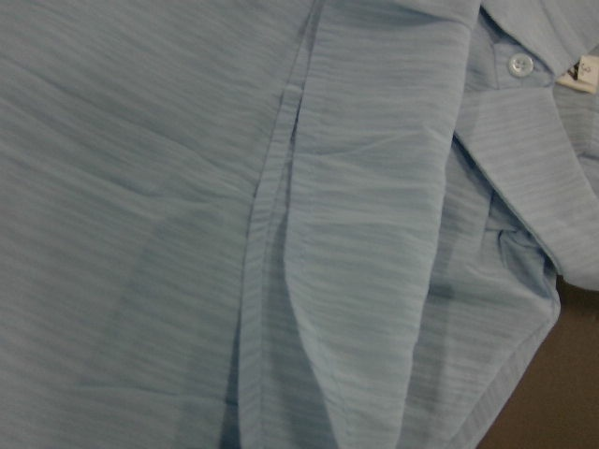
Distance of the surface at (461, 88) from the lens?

7.7 inches.

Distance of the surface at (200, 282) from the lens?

6.2 inches.

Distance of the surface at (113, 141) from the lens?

6.4 inches.

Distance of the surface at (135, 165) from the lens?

6.4 inches.

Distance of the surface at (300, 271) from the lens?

6.6 inches.

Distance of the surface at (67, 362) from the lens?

5.5 inches.

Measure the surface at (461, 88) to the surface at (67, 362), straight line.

7.5 inches.

